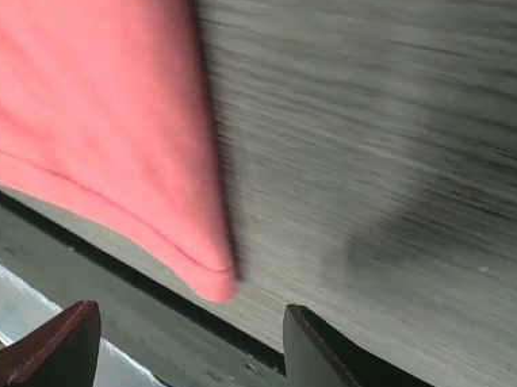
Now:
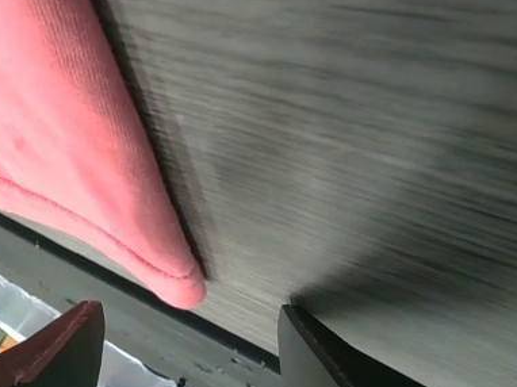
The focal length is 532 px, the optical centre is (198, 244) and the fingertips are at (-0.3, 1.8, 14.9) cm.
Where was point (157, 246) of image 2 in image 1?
[204, 240]
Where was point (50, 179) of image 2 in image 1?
[112, 176]
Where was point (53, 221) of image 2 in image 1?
[103, 217]
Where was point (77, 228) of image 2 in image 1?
[126, 223]
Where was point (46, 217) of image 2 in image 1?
[98, 213]
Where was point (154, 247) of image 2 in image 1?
[200, 241]
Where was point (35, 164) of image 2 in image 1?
[100, 161]
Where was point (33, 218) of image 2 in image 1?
[84, 214]
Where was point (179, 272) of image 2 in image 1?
[218, 266]
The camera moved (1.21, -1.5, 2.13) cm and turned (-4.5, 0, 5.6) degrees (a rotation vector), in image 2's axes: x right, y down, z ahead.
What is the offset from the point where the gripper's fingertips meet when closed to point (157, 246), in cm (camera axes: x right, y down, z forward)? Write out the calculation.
Same point in image 1: (204, 240)
Lens distortion: small
Corrected for the turn = (204, 240) rotated by (4.5, 0, -5.6) degrees = (202, 198)
Parallax in y = 198 − 246 = -48 px
Pixels from centre = 198 − 244 = -46 px
Depth = (focal length × move down − pixels from centre × move ahead) / parallax = (532 × (-1.5) − (-46) × 2.13) / (-48) = (-798 − (-97.98)) / (-48) = -700.02 / (-48) = 14.6 cm
Right of the camera = (x − centre x) × depth / focal length = (157 − 198) × 14.6 / 532 = -1.1 cm
Down from the camera = (y − centre y) × depth / focal length = (246 − 244) × 14.6 / 532 = 0.1 cm
From the fingertips = (right, down, depth) − fingertips = (-1.1, 0.1, 14.6) − (-0.3, 1.8, 14.9) = (-0.8, -1.7, -0.3) cm
Between the fingers? maybe
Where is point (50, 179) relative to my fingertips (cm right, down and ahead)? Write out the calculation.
Same point in image 1: (112, 176)
Lens distortion: small
Corrected for the turn = (112, 176) rotated by (4.5, 0, -5.6) degrees = (103, 142)
Parallax in x = 103 − 50 = 53 px
Pixels from centre = 103 − 198 = -95 px
Depth = (focal length × move right − pixels from centre × move ahead) / parallax = (532 × 1.21 − (-95) × 2.13) / 53 = (643.72 − (-202.35)) / 53 = 846.07 / 53 = 16.0 cm
Right of the camera = (x − centre x) × depth / focal length = (50 − 198) × 16.0 / 532 = -4.5 cm
Down from the camera = (y − centre y) × depth / focal length = (179 − 244) × 16.0 / 532 = -2.0 cm
From the fingertips = (right, down, depth) − fingertips = (-4.5, -2.0, 16.0) − (-0.3, 1.8, 14.9) = (-4.2, -3.8, 1.1) cm
Between the fingers? no
